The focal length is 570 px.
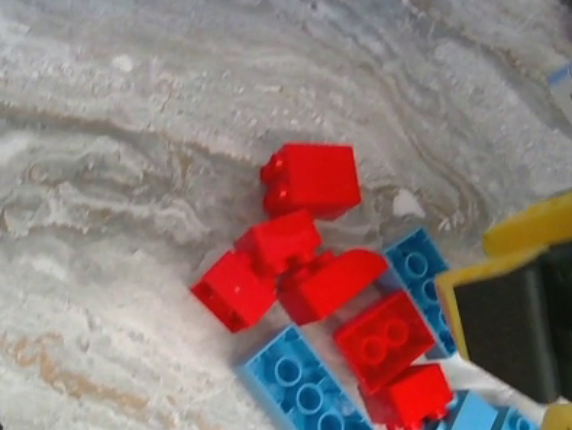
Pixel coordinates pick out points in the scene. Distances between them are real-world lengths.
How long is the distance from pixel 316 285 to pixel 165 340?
0.248 ft

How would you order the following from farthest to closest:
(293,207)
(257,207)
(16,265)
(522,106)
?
1. (522,106)
2. (257,207)
3. (293,207)
4. (16,265)

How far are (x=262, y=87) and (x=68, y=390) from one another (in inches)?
7.50

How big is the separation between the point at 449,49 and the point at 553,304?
0.765ft

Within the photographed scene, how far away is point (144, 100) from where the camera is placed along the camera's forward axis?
11.72 inches

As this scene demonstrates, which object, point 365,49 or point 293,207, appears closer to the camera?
point 293,207

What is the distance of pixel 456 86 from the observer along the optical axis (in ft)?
1.26

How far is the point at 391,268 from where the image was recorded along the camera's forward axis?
0.965 feet

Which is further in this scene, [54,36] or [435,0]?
[435,0]

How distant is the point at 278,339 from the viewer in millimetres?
271

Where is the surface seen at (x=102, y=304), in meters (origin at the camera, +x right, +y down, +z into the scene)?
(-0.085, 0.042, 0.259)

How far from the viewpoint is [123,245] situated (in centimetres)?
27.1

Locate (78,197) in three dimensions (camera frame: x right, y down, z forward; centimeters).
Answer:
(-10.0, -0.8, 27.0)

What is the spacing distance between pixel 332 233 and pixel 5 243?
0.17 m

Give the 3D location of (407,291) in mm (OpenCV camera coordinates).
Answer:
(62, 39, 295)

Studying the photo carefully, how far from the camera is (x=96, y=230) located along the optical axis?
0.27 meters

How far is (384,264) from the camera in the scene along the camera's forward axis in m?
0.28

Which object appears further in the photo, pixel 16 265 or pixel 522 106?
pixel 522 106

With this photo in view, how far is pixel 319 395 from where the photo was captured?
0.26 meters

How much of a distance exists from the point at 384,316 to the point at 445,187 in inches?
4.18

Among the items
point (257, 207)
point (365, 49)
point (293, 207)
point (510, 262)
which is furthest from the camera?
point (365, 49)

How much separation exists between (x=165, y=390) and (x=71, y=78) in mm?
163

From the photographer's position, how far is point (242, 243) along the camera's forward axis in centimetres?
27.4
